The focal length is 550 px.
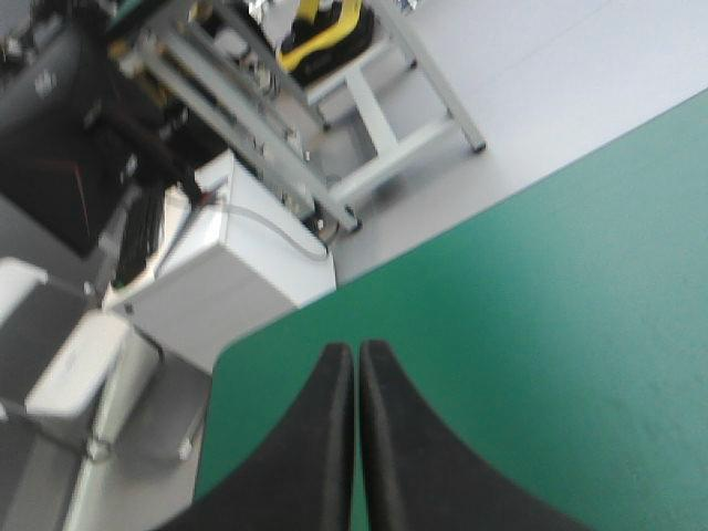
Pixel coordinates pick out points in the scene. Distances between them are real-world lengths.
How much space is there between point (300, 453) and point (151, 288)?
4.541ft

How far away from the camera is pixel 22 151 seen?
1.25 metres

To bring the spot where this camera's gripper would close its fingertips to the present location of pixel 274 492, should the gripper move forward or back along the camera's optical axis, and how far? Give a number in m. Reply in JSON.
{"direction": "back", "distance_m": 0.055}

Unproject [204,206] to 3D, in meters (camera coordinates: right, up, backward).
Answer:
(-0.392, 0.086, -1.478)

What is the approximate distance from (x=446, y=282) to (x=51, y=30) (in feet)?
4.40

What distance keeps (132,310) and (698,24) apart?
176.8 cm

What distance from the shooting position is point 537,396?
1.364ft

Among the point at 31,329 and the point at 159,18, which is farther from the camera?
the point at 31,329

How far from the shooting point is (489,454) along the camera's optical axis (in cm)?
40.8

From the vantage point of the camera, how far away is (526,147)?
1687mm

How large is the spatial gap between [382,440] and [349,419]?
0.01 meters

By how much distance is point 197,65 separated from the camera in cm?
142.4

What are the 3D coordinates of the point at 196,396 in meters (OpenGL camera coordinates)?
(-0.564, -0.584, -2.025)

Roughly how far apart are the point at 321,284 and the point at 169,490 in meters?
0.84

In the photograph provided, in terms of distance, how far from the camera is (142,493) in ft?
6.06

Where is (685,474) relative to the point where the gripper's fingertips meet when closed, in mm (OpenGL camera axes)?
(201, -111, -213)

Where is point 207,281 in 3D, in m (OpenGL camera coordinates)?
(-0.358, -0.109, -1.380)

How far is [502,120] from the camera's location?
1851mm

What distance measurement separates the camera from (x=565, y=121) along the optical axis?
1661mm

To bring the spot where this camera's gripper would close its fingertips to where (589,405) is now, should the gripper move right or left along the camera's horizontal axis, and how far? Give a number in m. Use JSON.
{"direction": "right", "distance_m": 0.168}

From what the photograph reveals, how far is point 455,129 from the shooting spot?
6.109 feet

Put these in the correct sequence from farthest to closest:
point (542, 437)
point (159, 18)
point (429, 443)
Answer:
point (159, 18) > point (542, 437) > point (429, 443)

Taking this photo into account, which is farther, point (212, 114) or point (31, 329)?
point (31, 329)

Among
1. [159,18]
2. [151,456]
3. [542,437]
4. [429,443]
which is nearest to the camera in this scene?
[429,443]

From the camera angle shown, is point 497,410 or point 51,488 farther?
point 51,488

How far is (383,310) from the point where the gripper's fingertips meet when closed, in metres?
0.45

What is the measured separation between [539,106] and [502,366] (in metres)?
1.51
